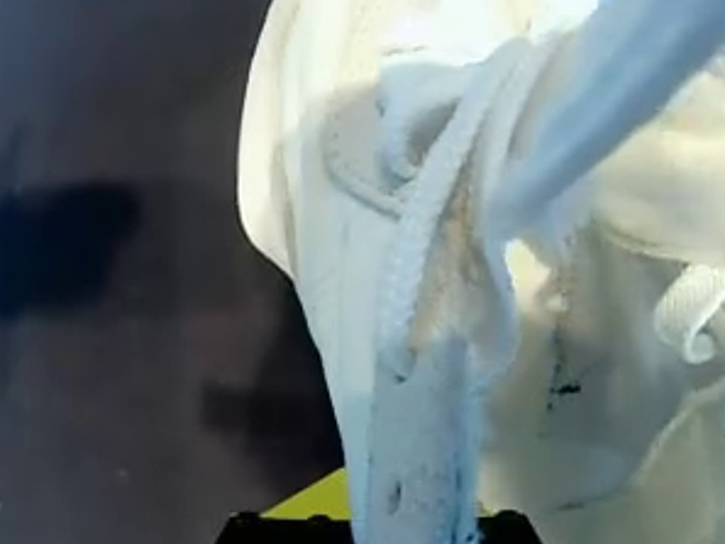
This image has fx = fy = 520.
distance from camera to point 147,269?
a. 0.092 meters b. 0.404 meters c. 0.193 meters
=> c
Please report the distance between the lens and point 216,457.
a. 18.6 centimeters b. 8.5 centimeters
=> a
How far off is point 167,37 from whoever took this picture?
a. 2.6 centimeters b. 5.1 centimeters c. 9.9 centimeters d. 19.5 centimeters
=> d
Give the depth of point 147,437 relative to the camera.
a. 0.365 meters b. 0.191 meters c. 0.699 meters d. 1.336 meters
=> b
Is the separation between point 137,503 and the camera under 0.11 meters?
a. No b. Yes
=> a
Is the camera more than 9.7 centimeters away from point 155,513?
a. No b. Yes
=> b
